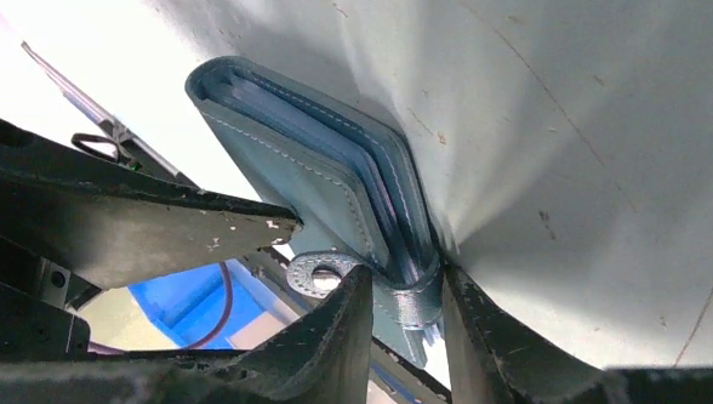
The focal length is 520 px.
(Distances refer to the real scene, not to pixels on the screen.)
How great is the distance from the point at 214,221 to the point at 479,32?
0.110 metres

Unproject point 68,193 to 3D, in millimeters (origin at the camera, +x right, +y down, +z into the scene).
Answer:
(-76, -2, 146)

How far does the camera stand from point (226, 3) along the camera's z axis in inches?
5.39

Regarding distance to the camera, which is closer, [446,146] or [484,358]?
[484,358]

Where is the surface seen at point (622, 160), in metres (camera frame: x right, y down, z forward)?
(0.038, -0.006, 0.071)

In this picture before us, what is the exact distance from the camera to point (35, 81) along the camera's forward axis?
2.287 feet

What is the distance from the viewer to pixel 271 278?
439mm

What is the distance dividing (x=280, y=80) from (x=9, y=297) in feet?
0.336

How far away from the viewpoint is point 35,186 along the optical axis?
0.469ft

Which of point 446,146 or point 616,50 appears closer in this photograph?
point 616,50

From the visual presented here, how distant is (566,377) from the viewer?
0.068 meters

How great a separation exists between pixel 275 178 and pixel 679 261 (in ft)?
0.346

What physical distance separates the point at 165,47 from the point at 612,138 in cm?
18.2

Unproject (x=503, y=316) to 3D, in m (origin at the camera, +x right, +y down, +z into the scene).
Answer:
(0.029, 0.022, 0.100)

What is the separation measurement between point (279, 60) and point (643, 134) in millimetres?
95

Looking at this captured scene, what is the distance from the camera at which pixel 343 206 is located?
5.01 inches

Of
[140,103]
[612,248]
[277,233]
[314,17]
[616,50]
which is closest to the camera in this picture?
[616,50]

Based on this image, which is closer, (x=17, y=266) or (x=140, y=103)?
(x=17, y=266)

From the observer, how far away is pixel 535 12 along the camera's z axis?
0.066 metres

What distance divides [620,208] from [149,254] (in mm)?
144

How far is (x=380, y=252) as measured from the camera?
13.4 centimetres

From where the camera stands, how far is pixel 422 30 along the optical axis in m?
0.086

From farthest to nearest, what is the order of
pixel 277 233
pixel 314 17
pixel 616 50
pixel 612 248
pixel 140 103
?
pixel 140 103
pixel 277 233
pixel 314 17
pixel 612 248
pixel 616 50
